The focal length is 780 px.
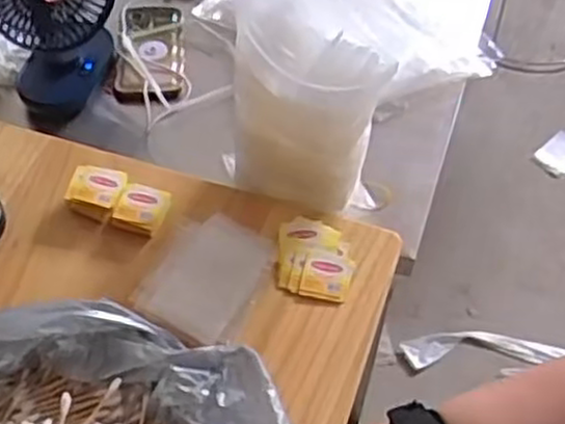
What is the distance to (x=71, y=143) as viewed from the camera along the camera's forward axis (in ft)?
2.683

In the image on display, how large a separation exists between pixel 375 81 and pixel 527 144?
3.233ft

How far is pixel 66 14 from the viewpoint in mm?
925

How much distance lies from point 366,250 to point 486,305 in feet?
2.129

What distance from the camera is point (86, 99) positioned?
92.5cm

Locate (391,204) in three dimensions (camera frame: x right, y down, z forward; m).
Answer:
(0.118, -0.008, 0.848)

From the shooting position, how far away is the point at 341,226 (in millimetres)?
758

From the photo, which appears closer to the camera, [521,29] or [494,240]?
[494,240]

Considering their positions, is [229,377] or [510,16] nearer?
[229,377]

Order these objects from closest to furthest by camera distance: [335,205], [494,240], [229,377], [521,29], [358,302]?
[229,377]
[358,302]
[335,205]
[494,240]
[521,29]

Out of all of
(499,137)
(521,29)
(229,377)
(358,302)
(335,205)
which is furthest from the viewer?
(521,29)

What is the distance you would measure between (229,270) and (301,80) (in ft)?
0.625

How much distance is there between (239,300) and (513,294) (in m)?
0.765

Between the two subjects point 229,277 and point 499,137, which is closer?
point 229,277

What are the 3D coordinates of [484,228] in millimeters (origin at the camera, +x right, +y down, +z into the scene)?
(366, 29, 1403)

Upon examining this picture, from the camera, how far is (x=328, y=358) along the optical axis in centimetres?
67.2

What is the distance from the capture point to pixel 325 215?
2.524 ft

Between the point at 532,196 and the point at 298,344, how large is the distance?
36.22 inches

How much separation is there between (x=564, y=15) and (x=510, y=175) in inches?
21.90

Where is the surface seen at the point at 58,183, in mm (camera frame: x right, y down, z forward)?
(-223, -28, 780)

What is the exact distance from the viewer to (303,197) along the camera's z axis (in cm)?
79.5

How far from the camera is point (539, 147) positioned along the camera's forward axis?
1.555 meters

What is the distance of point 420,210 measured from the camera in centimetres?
84.5
